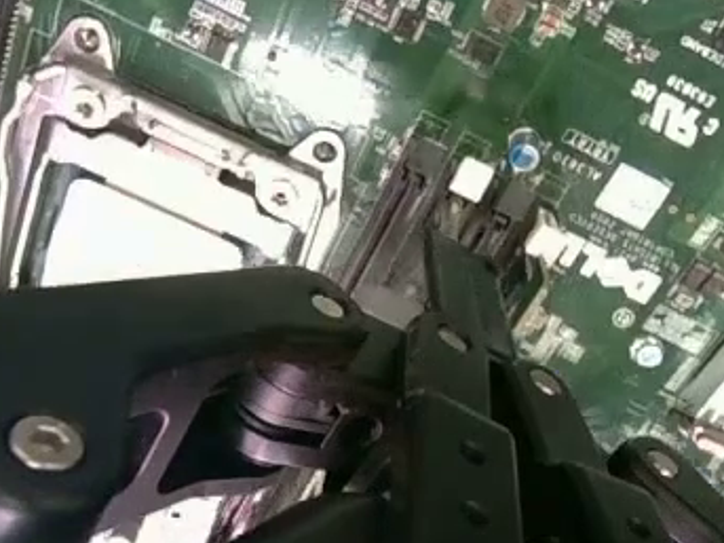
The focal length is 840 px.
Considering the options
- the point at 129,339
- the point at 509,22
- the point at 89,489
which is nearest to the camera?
the point at 89,489

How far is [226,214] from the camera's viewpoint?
0.19 meters

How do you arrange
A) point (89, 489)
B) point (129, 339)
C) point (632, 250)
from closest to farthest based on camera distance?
point (89, 489), point (129, 339), point (632, 250)

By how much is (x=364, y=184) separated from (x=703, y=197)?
7.6cm

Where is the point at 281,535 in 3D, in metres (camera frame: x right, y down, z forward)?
(-0.008, 0.025, 0.078)

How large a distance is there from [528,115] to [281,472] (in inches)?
4.16

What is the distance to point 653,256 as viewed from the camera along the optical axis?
19.4 centimetres

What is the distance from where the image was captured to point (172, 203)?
19.4 centimetres

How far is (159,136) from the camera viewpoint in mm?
188

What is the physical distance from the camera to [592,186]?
188 mm

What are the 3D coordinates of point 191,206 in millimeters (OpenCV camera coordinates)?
(-39, -15, 193)

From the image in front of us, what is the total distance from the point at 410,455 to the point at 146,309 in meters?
0.03

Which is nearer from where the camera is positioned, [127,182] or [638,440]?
[638,440]

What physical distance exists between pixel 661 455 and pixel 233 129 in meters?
0.12

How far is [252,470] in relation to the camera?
105 mm

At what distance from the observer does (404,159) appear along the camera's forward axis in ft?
0.61

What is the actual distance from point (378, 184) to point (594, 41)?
5.5 centimetres

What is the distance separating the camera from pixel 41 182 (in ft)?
0.64

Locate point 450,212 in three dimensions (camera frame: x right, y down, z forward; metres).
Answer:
(0.020, -0.013, 0.191)

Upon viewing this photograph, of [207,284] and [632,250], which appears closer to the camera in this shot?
[207,284]

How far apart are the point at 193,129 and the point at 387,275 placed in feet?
0.18

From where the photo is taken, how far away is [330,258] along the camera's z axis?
201 millimetres

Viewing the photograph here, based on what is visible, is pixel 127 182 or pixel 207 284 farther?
pixel 127 182
